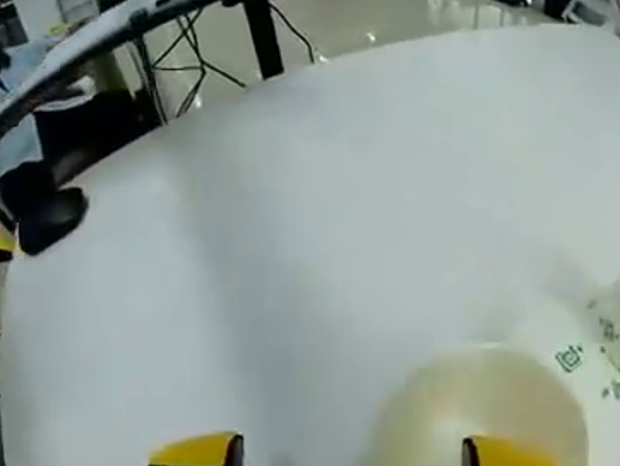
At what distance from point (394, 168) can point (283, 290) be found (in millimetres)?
134

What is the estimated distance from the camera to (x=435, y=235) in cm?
23.0

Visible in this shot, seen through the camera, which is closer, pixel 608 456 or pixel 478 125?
pixel 608 456

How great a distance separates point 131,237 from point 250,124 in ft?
0.542

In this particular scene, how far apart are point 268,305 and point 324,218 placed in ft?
0.250

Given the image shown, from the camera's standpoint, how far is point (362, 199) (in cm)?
26.2

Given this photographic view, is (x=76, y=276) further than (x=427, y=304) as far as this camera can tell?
Yes

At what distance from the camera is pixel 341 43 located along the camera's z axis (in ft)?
7.364

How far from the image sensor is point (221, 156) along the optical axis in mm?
330

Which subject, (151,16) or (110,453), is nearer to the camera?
(110,453)

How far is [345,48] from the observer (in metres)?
2.160

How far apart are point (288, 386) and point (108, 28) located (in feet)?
1.140

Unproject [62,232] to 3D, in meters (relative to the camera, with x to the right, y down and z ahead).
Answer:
(-0.252, -0.007, 0.302)

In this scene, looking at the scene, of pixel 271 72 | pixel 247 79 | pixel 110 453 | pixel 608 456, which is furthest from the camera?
pixel 247 79

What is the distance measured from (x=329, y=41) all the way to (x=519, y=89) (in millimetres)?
2284

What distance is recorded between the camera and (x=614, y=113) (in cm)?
31.0

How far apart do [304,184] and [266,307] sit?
0.110m

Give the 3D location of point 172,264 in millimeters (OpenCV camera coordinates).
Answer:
(-103, 22, 252)

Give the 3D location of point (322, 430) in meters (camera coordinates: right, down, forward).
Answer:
(0.005, 0.100, 0.163)

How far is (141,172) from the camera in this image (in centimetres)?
34.3

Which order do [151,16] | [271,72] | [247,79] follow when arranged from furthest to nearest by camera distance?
[247,79], [271,72], [151,16]

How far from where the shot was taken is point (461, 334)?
18.3 centimetres

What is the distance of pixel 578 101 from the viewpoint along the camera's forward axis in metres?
0.327
